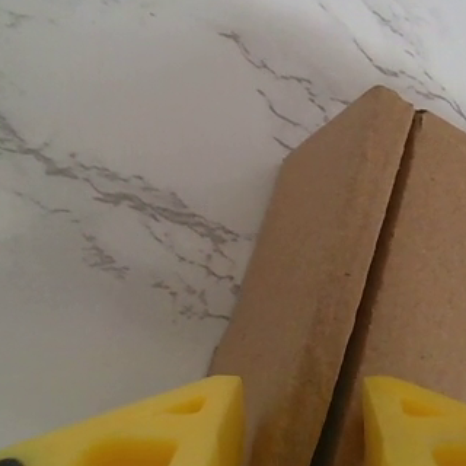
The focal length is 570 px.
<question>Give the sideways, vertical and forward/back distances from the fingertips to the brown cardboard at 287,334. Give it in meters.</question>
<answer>left by 0.003 m, up by 0.007 m and forward by 0.010 m</answer>
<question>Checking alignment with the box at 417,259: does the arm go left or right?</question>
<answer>right</answer>
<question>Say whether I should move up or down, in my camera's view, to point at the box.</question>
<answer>up</answer>
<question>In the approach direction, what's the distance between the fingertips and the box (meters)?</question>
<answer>0.019 m</answer>
